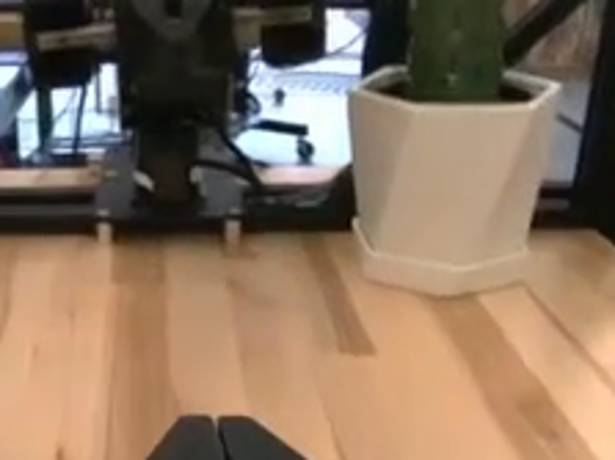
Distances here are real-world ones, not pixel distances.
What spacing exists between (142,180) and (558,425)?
415 mm

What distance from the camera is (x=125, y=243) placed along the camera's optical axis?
761 mm

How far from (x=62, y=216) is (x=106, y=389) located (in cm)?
27.5

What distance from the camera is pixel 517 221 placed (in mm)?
698

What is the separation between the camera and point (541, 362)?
1.997 feet

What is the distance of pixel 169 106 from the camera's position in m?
0.765

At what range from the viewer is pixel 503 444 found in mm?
514

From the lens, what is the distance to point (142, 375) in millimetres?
555

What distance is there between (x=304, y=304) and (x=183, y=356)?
11.9cm

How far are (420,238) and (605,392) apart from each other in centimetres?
17.4

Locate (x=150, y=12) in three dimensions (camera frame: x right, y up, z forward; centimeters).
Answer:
(-10.0, 13.7, 56.8)

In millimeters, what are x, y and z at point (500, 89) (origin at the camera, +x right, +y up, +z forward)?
(136, 101, 700)

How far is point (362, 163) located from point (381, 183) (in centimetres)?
2.7

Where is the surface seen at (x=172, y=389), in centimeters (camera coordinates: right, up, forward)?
(-8.4, -9.9, 54.4)

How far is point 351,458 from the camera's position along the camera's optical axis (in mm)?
490

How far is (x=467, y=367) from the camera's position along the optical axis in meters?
0.594

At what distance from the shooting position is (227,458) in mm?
89
